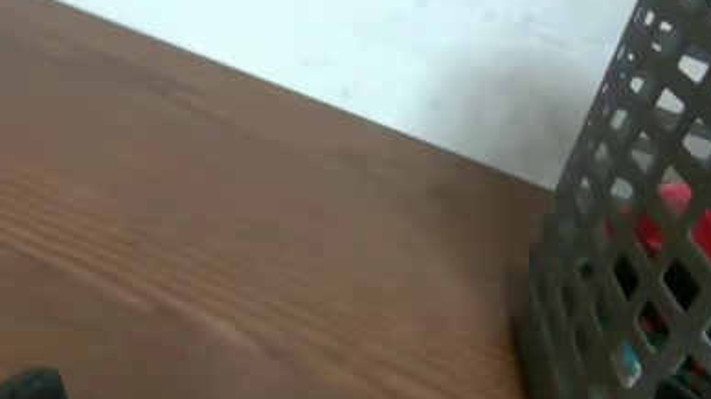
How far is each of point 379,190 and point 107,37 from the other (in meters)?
0.312

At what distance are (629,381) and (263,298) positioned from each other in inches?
7.97

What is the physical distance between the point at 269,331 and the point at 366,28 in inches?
13.81

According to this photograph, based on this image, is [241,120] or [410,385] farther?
[241,120]

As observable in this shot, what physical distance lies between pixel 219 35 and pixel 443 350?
0.404m

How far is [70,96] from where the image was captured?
474 mm

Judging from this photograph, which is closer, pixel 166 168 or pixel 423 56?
pixel 166 168

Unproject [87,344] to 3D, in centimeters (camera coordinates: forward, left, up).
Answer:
(29.2, 13.1, -7.1)

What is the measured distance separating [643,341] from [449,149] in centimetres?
40.1

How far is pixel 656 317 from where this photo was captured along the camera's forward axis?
252 mm

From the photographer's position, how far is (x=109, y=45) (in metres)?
0.573

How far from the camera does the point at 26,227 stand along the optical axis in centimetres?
34.2

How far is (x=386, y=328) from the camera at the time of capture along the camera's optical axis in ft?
1.225

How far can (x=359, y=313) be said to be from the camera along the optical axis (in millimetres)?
376

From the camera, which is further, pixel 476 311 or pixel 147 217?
pixel 476 311

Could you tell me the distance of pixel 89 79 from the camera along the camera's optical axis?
50.3cm

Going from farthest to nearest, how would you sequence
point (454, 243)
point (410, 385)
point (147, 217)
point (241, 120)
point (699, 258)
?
1. point (241, 120)
2. point (454, 243)
3. point (147, 217)
4. point (410, 385)
5. point (699, 258)

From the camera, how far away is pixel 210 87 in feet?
1.872

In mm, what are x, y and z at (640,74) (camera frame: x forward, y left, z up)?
(306, -147, 65)

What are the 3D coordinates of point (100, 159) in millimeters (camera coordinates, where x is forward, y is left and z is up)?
(418, 179, 28)

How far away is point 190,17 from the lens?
1.989 feet

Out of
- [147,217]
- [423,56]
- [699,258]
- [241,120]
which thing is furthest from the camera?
[423,56]

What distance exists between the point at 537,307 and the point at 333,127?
28.7 cm
